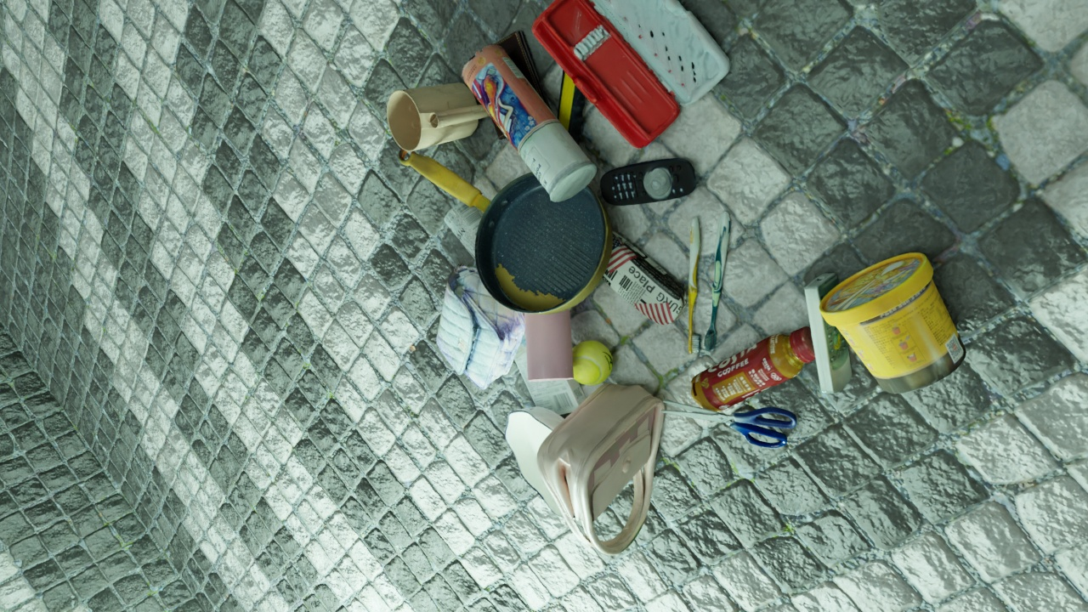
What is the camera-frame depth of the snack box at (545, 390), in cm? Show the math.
Opposite edges: (515, 354), (577, 407)
Physical size across the view ≈ 12.5 cm
Apparent size = √((577 - 515)² + (407 - 354)²) = 82 px
Focal length ≈ 780 px
Distance = focal length · physical size / apparent size = 780 · 12.5 / 82 = 118.9 cm
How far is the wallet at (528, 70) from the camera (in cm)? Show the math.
Opposite edges: (507, 35), (505, 137)
Physical size across the view ≈ 14.1 cm
Apparent size = √((507 - 505)² + (137 - 35)²) = 102 px
Distance = focal length · physical size / apparent size = 780 · 14.1 / 102 = 107.8 cm
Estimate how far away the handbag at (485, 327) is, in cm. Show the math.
Opposite edges: (443, 294), (513, 363)
Physical size across the view ≈ 14.9 cm
Apparent size = √((513 - 443)² + (363 - 294)²) = 98 px
Distance = focal length · physical size / apparent size = 780 · 14.9 / 98 = 118.6 cm
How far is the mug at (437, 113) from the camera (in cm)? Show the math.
Opposite edges: (388, 126), (482, 107)
Physical size across the view ≈ 13.5 cm
Apparent size = √((482 - 388)² + (126 - 107)²) = 96 px
Distance = focal length · physical size / apparent size = 780 · 13.5 / 96 = 109.7 cm
